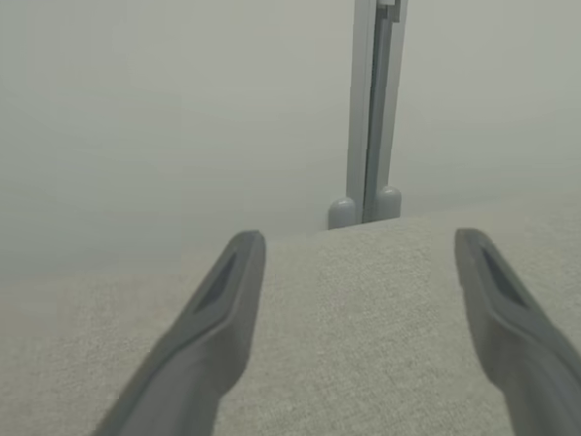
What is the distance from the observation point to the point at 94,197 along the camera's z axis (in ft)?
1.835

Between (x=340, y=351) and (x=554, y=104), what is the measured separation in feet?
2.123

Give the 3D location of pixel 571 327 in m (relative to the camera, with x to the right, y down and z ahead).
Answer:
(0.151, 0.059, 0.238)

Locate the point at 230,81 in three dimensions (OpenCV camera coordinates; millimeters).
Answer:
(-65, -153, 544)

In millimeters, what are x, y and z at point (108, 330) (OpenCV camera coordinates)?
(-91, 57, 261)

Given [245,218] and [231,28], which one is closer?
[231,28]

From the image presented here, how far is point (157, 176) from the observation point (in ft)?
1.862

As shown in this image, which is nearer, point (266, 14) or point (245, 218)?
point (266, 14)

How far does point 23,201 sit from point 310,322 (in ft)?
1.340

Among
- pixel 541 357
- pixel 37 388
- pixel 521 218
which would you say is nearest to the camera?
pixel 541 357

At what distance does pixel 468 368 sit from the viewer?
217 millimetres

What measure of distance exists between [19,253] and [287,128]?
0.324m

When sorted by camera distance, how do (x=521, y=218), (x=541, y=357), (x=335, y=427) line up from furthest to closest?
(x=521, y=218) → (x=335, y=427) → (x=541, y=357)

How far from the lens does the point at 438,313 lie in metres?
0.253

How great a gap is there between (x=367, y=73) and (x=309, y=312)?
414mm

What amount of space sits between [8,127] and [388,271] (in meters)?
0.410

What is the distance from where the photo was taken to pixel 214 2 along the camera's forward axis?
50.3 cm

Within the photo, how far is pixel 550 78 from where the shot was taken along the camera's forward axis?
2.186 feet

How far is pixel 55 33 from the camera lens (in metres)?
0.478

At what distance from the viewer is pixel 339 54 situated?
565 mm

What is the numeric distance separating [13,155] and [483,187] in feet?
2.036

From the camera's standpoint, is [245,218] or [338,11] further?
[245,218]

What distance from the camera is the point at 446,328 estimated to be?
9.55 inches
